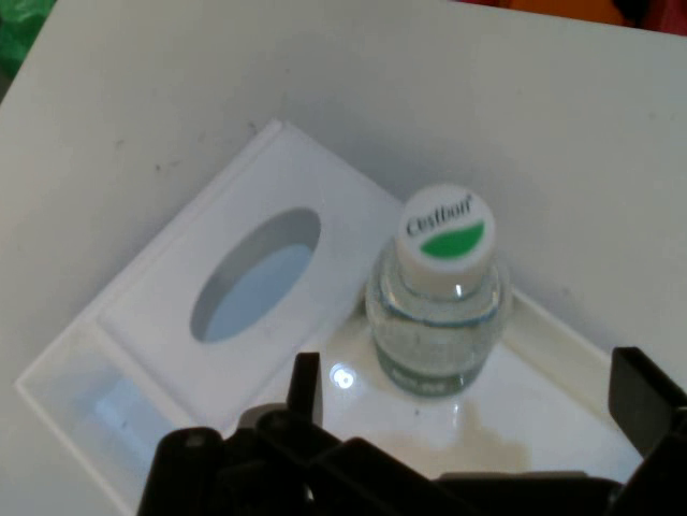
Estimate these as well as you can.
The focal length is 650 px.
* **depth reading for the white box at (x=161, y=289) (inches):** 13.5
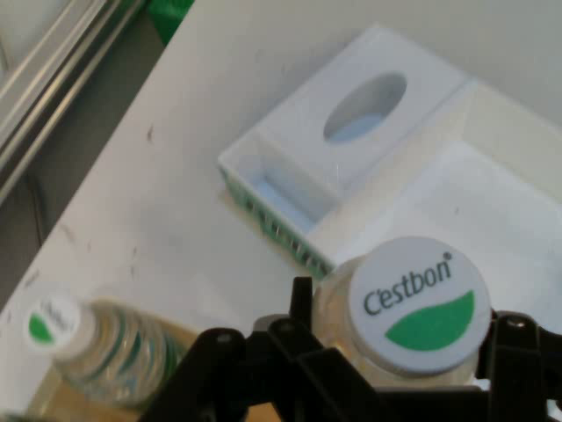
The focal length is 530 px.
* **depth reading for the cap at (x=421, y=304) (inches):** 5.4
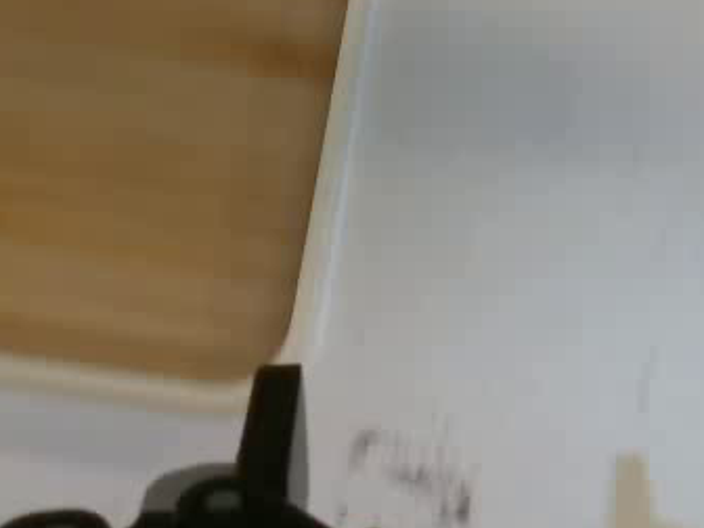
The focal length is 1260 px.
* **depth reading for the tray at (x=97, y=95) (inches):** 13.7
